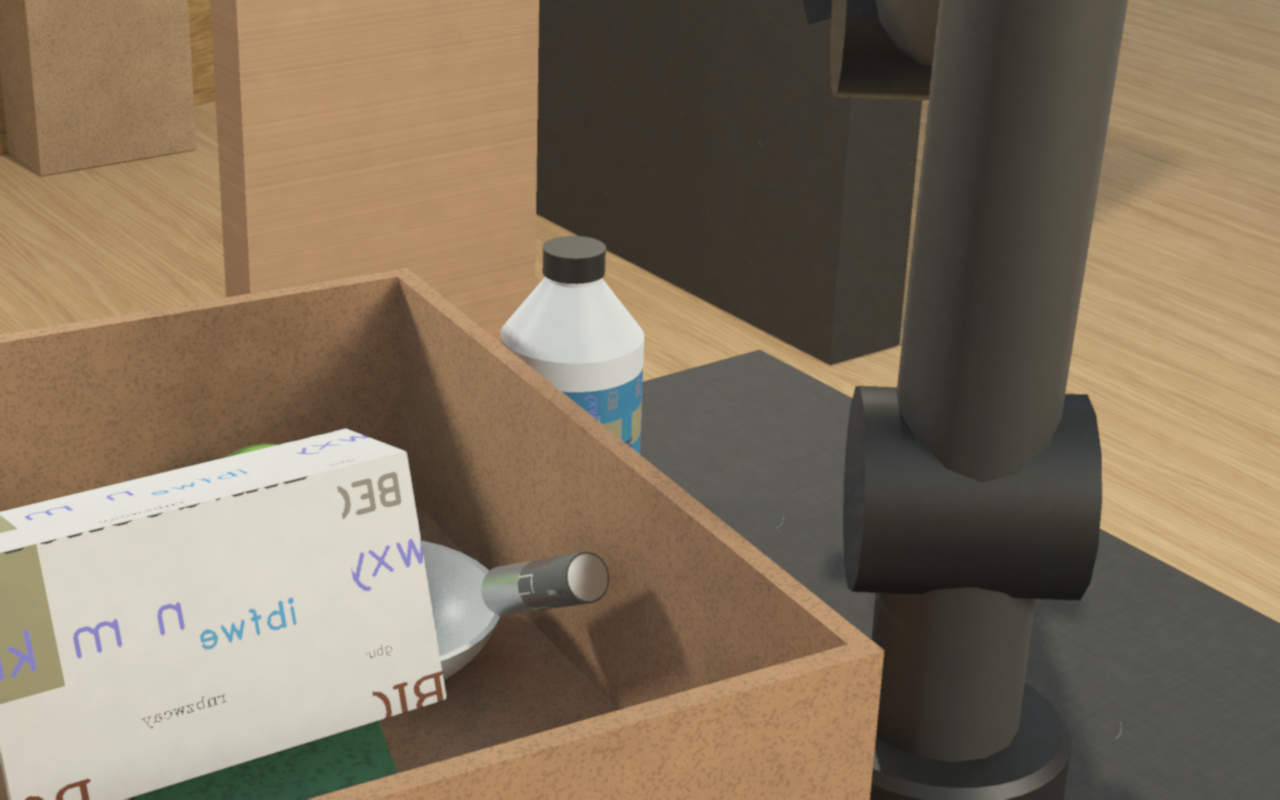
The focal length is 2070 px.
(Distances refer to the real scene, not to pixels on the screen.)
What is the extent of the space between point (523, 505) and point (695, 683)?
0.493 ft

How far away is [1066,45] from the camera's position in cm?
66.4

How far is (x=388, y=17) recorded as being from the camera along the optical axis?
87.59 inches

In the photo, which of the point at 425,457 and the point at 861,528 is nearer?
the point at 861,528

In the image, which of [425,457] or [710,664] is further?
[425,457]

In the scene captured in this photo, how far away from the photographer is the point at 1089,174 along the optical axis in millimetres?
697

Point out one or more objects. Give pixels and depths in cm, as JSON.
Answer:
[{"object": "battery", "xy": [545, 584], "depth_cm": 84.4}]

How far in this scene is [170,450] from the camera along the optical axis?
0.987m

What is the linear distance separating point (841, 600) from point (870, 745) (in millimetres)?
256

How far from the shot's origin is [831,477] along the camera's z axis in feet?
3.603

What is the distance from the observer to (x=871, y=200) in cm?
279.1

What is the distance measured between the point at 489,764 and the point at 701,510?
18.7 centimetres

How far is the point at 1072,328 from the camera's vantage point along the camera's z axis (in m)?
0.737

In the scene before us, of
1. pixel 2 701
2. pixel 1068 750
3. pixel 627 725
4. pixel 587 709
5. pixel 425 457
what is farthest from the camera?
pixel 425 457

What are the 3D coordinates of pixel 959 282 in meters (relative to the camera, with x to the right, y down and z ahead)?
(0.110, -0.040, 0.713)

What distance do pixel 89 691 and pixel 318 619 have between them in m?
0.087

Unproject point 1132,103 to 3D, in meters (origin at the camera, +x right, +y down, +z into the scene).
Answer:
(0.971, -0.585, 4.090)

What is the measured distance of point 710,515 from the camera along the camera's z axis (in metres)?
0.798
